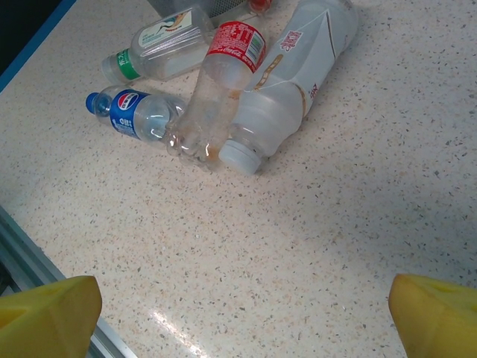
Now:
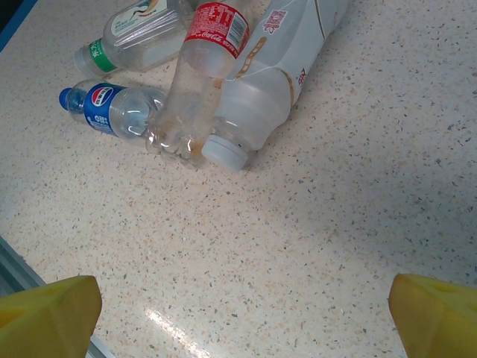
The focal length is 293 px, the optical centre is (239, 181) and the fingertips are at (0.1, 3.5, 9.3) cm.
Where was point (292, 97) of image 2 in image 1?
[304, 109]
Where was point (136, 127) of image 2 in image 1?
[157, 130]
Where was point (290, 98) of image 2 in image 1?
[302, 110]
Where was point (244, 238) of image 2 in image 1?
[254, 237]
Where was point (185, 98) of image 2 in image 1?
[204, 106]
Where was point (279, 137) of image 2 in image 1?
[290, 146]
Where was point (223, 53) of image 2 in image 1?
[241, 67]
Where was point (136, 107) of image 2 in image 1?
[159, 112]
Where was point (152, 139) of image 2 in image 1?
[172, 142]
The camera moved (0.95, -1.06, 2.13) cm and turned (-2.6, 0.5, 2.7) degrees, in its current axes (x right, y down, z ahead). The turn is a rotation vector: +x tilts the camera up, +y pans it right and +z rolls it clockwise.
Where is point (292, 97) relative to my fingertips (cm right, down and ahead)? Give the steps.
Match in image 1: (304, 109)
Lens distortion: small
With the camera's turn undone = (304, 109) rotated by (2.6, -0.5, -2.7) degrees = (298, 92)
Parallax in x = 298 - 292 = 6 px, too small to triangulate
Depth ≈ 25.7 cm
Right of the camera = (x - centre x) · depth / focal length = (292 - 239) · 25.7 / 293 = 4.6 cm
Down from the camera = (y - centre y) · depth / focal length = (97 - 181) · 25.7 / 293 = -7.4 cm
From the fingertips = (right, down, depth) - fingertips = (4.6, -7.4, 25.7) - (0.1, 3.5, 9.3) = (4.5, -10.9, 16.4) cm
If I closed now, would that point be between the fingertips? no
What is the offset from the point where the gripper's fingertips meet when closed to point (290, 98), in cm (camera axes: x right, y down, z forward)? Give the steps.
Match in image 1: (302, 110)
Lens distortion: small
With the camera's turn undone = (302, 110) rotated by (2.6, -0.5, -2.7) degrees = (296, 93)
Parallax in x = 296 - 290 = 6 px, too small to triangulate
Depth ≈ 25.4 cm
Right of the camera = (x - centre x) · depth / focal length = (290 - 239) · 25.4 / 293 = 4.4 cm
Down from the camera = (y - centre y) · depth / focal length = (98 - 181) · 25.4 / 293 = -7.2 cm
From the fingertips = (right, down, depth) - fingertips = (4.4, -7.2, 25.4) - (0.1, 3.5, 9.3) = (4.3, -10.7, 16.1) cm
If I closed now, would that point be between the fingertips? no
